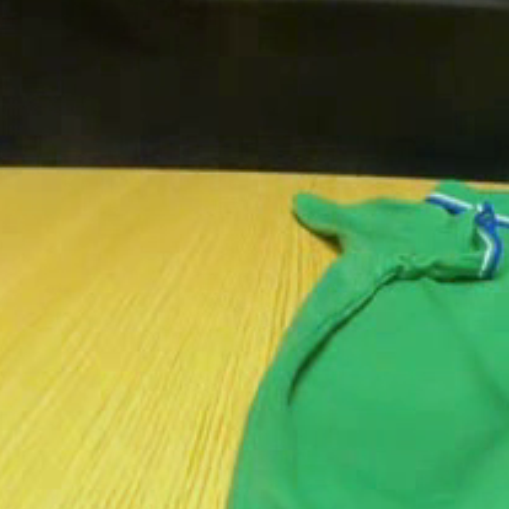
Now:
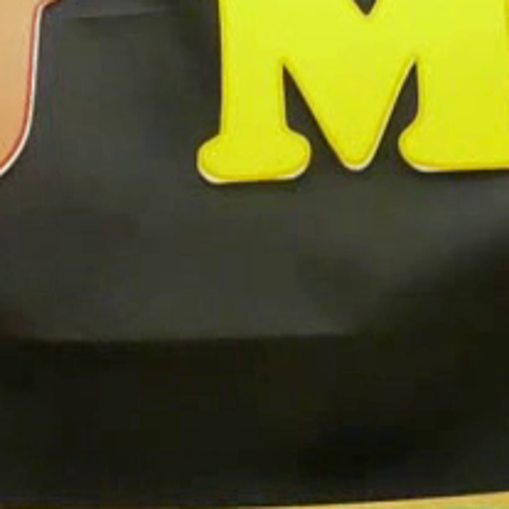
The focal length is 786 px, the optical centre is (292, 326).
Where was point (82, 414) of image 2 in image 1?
[224, 80]
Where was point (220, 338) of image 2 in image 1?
[379, 8]
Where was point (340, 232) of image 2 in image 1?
out of view
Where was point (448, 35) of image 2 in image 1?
out of view
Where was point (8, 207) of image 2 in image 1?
out of view
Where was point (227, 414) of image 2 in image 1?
[378, 88]
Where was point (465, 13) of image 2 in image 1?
out of view
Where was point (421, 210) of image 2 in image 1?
out of view
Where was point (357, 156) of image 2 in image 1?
out of view
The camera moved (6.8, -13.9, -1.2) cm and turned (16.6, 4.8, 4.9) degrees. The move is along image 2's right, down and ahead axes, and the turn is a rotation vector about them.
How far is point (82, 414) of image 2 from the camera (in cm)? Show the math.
Same point in image 1: (224, 80)
Lens distortion: too large to triangulate
Depth by eye: about 74.0 cm
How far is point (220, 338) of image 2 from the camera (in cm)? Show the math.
Same point in image 1: (379, 8)
Lens distortion: too large to triangulate
Depth by eye: about 73.1 cm
